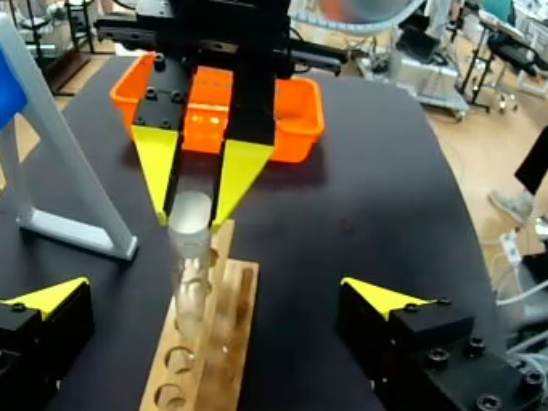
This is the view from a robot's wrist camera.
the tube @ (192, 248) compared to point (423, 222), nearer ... the tube @ (192, 248)
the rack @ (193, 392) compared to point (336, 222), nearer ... the rack @ (193, 392)
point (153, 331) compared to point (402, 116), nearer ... point (153, 331)
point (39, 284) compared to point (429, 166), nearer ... point (39, 284)
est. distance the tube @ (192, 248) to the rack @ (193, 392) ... 121 millimeters
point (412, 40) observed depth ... 1929 millimeters
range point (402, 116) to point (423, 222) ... 264 millimeters
